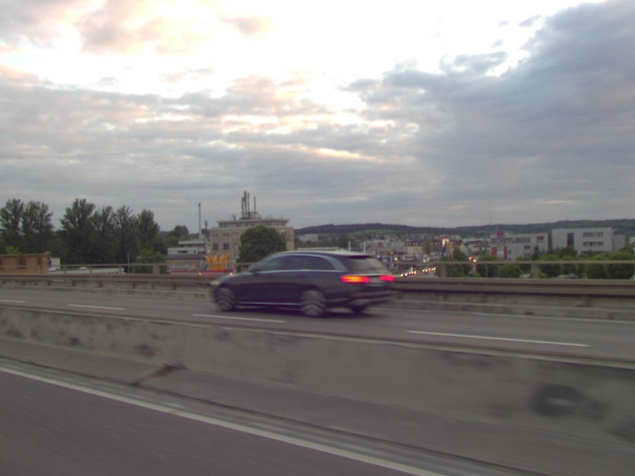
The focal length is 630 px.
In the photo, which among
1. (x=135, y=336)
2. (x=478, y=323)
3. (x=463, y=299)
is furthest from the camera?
(x=463, y=299)

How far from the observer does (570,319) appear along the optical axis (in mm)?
12735

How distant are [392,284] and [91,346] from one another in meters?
5.95

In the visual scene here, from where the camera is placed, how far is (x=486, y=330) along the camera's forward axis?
11.1m

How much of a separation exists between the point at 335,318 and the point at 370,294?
1304 millimetres

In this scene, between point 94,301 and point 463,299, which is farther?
point 94,301

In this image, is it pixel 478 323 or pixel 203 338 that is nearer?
pixel 203 338

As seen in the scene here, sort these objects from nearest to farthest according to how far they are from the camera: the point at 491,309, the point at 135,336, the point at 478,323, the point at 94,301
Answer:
the point at 135,336
the point at 478,323
the point at 491,309
the point at 94,301

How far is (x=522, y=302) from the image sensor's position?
14704 mm

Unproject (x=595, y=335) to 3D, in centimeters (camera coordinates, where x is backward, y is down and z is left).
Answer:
(-1028, 153, -449)

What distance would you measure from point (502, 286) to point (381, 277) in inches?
149

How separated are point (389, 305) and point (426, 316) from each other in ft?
5.99

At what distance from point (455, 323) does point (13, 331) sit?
8209mm

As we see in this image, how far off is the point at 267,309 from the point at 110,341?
5997mm

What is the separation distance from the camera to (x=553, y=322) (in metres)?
12.4

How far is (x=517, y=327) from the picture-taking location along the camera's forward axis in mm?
11469

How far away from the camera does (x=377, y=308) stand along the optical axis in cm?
1273

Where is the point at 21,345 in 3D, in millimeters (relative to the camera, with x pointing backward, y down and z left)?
(-10213, 1738, 4933)

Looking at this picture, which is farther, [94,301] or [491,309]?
[94,301]

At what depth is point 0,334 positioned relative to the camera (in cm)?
1115

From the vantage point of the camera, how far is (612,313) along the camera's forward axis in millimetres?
12940

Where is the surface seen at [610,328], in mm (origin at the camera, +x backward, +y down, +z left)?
(-11135, 1553, -5132)

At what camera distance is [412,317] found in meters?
13.7
